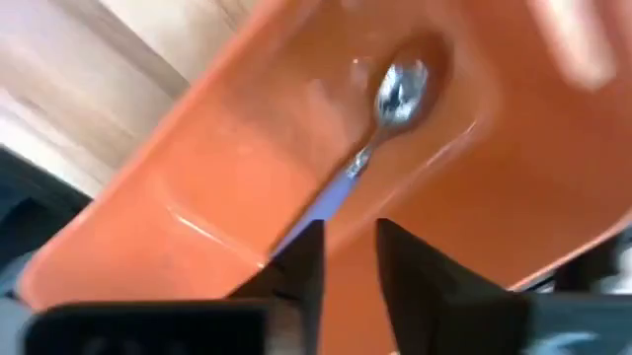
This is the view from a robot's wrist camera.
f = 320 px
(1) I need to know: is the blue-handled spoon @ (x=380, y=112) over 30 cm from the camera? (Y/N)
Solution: N.
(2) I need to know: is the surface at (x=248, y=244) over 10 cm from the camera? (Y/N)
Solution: Y.
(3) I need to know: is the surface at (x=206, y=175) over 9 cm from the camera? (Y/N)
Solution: Y.
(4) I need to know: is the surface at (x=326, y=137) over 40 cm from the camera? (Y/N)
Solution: N.
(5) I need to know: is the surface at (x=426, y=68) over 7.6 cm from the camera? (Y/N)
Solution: Y.
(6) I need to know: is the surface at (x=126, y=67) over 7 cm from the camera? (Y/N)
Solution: Y.
